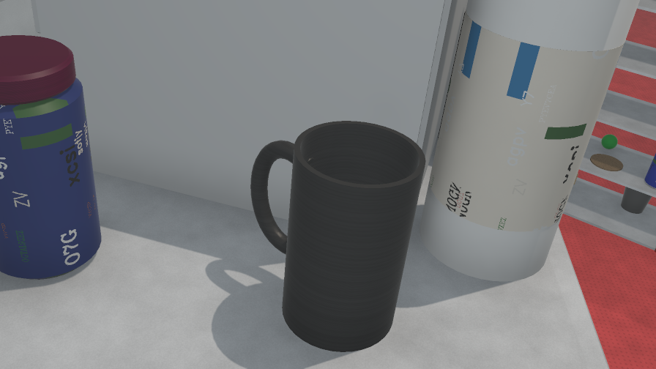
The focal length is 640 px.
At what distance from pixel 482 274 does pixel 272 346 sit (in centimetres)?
14.5

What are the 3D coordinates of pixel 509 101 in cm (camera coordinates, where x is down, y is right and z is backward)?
(-4.5, 9.8, -34.3)

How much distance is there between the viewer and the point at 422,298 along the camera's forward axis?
1.268 ft

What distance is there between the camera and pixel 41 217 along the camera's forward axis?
0.341 metres

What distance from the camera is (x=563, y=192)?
38.0cm

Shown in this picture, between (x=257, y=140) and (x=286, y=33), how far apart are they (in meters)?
0.077

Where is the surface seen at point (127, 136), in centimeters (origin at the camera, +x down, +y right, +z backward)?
(-3.3, -14.0, -44.3)

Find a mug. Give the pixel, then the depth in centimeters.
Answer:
[343, 228], 30.0 centimeters

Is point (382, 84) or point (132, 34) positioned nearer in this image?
point (382, 84)

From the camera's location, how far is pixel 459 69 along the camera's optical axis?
0.367m

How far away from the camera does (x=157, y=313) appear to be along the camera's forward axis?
355 mm

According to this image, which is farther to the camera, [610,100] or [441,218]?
[610,100]

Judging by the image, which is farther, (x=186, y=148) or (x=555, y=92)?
(x=186, y=148)

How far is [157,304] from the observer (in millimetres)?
361

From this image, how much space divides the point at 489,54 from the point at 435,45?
0.097 ft

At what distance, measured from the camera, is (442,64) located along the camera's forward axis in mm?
391

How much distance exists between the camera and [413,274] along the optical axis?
0.404 metres

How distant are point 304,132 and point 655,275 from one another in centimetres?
153.7
